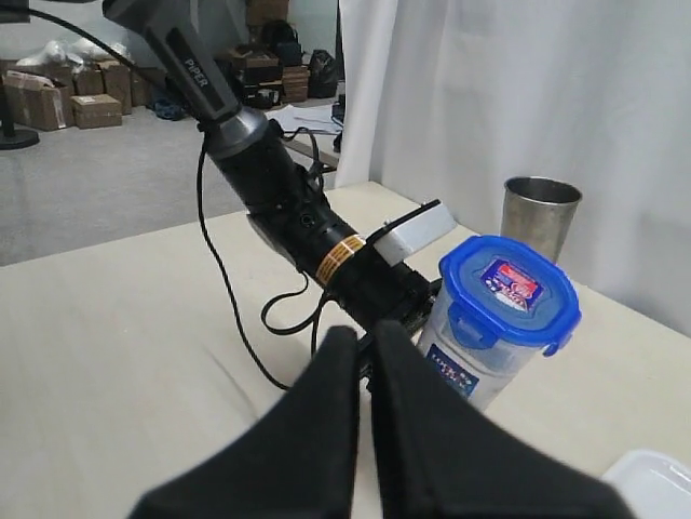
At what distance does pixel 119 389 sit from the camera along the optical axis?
516 millimetres

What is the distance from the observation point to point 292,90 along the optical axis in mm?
4835

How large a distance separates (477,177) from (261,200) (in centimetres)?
50.1

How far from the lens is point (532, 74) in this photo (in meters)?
0.73

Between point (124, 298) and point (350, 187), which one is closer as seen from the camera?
point (124, 298)

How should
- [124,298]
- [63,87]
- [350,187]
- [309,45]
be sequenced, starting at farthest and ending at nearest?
[309,45]
[63,87]
[350,187]
[124,298]

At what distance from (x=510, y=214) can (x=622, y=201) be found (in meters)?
0.16

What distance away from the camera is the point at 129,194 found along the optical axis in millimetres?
2872

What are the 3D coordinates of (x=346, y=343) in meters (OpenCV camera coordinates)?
(0.000, 0.020, 0.103)

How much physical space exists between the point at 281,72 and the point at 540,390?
4.48 meters

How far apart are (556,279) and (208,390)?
0.34 m

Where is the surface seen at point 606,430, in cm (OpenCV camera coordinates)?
(24.5, 18.1, 50.4)

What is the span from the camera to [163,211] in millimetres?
2710

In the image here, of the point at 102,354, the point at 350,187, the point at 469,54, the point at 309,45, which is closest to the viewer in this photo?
the point at 102,354

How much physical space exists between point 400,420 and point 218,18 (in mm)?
4832

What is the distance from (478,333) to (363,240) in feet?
0.49

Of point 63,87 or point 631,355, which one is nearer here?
point 631,355

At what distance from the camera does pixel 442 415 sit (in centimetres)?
7.6

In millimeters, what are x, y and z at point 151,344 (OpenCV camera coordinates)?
(-209, 116, 580)

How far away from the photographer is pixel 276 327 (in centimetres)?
62.2

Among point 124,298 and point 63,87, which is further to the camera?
point 63,87

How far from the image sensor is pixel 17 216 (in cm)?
253.5

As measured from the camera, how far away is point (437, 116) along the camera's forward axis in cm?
88.4
